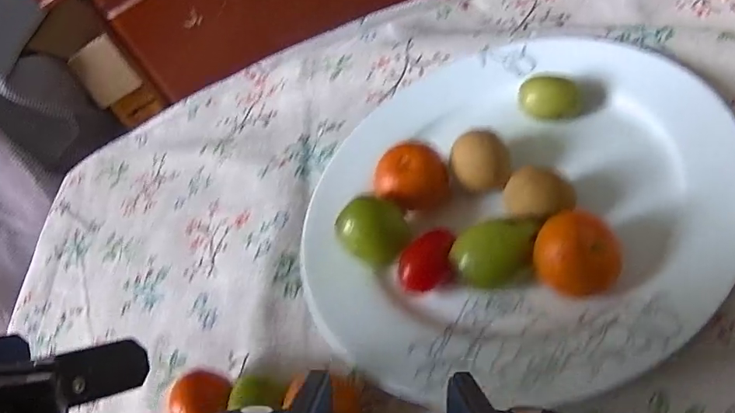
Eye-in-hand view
> Suppose a hand passes sideways just in front of the lens, blocking the orange @ (579,262) earlier than the green fruit @ (372,227). From which side, left or right, did it enter?
right
> Nudge the green fruit @ (372,227) a little leftward in the picture: are the orange @ (579,262) and the green fruit @ (372,227) then further apart or closer together?
further apart
